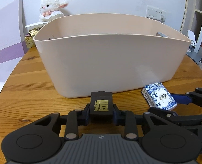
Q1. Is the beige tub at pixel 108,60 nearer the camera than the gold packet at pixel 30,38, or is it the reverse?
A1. the beige tub

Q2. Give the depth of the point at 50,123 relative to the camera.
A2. about 72 millimeters

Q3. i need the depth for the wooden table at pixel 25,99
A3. about 175 millimeters

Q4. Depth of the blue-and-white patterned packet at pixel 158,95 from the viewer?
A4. about 160 millimeters

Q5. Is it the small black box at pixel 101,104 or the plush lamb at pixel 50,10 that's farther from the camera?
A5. the plush lamb

